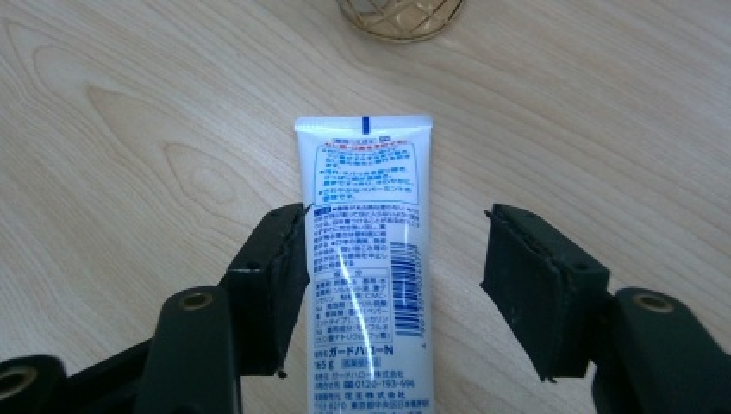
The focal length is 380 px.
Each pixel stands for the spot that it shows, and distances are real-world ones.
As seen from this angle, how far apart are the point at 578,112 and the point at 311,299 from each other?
151 mm

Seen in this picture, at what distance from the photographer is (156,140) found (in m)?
0.178

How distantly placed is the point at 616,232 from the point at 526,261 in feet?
0.352

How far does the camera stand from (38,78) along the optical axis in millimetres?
191

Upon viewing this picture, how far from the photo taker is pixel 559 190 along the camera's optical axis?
16.5cm

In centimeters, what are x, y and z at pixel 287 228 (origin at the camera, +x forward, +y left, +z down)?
(8.4, 1.7, 0.5)

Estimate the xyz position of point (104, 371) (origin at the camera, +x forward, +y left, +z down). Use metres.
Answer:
(0.061, 0.042, 0.027)

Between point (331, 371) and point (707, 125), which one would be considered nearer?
point (331, 371)

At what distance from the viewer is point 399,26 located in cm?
18.6

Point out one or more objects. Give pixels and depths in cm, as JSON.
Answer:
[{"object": "white toothpaste tube", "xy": [366, 250], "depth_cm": 12.9}, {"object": "table", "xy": [130, 130], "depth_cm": 18.0}]

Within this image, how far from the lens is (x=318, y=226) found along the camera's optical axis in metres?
0.138

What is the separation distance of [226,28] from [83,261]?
5.26 inches

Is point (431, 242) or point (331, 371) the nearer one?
point (331, 371)

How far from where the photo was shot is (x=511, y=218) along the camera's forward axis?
0.088 meters

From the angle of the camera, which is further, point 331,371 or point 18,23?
point 18,23

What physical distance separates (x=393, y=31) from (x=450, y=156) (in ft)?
0.234

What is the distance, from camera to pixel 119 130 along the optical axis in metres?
0.180

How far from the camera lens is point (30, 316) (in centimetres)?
15.2
